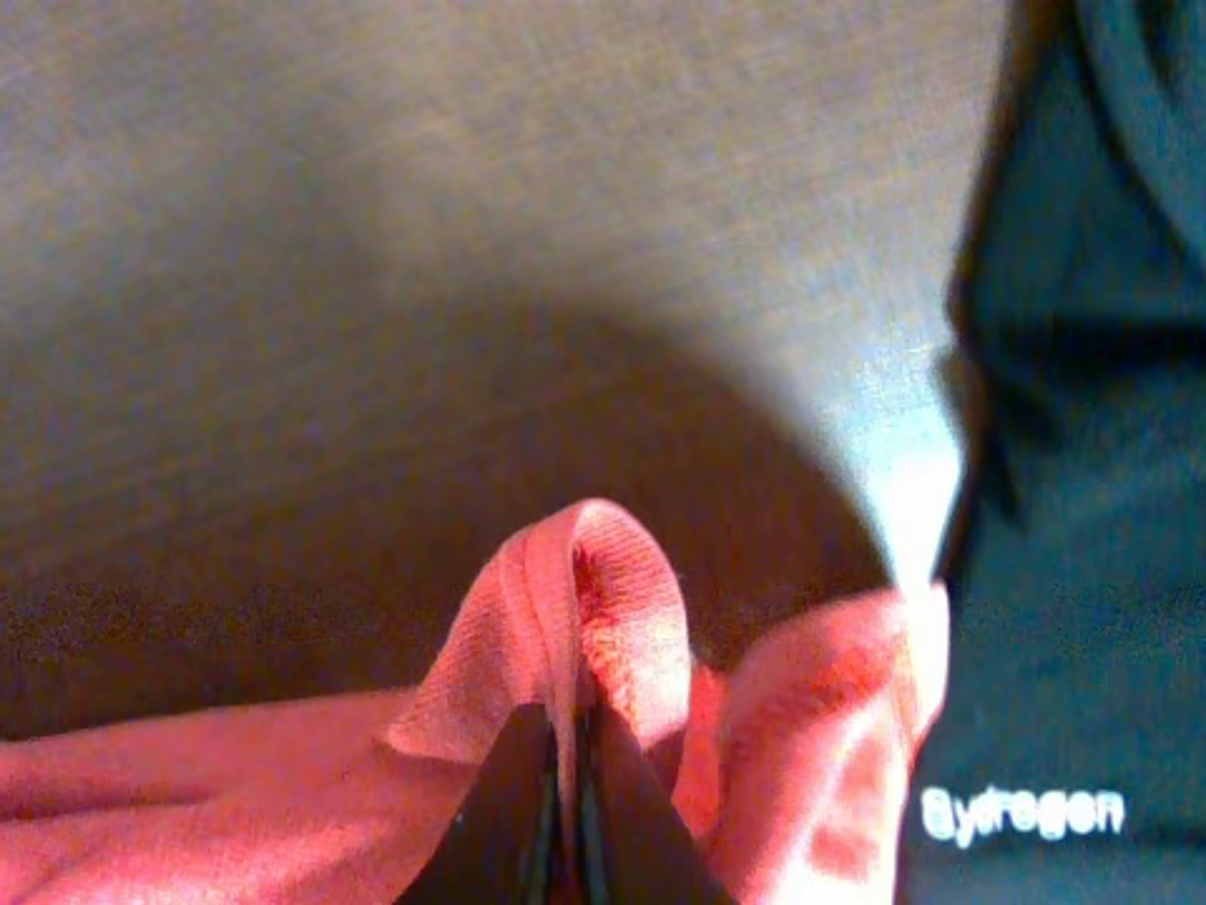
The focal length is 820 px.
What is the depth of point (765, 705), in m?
0.171
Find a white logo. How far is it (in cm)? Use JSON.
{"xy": [1059, 813], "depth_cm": 19.1}
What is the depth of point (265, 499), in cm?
18.4
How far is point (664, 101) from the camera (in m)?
0.153
